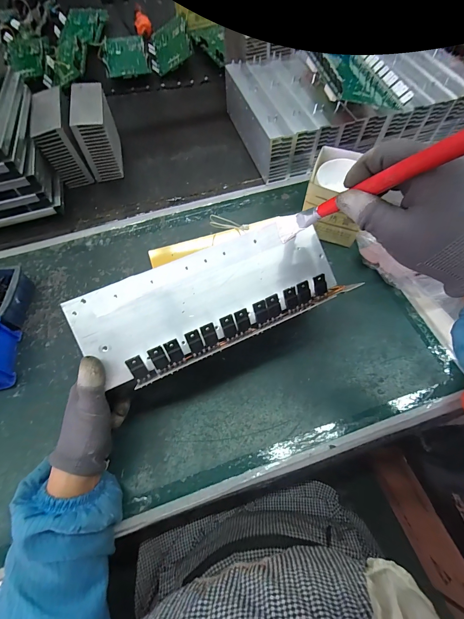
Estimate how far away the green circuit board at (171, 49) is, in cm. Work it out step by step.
Edge pixels: (172, 18), (171, 71)
Physical span ≈ 16.2 cm
Span in pixels = √((172 − 171)² + (71 − 18)²) = 53 px
Focal length ≈ 270 px
Distance = focal length × physical span / span in pixels = 270 × 16.2 / 53 = 82.5 cm
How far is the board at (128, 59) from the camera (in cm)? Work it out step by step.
Edge pixels: (100, 57), (146, 57)
Physical span ≈ 13.8 cm
Span in pixels = 146 − 100 = 46 px
Distance = focal length × physical span / span in pixels = 270 × 13.8 / 46 = 81.0 cm
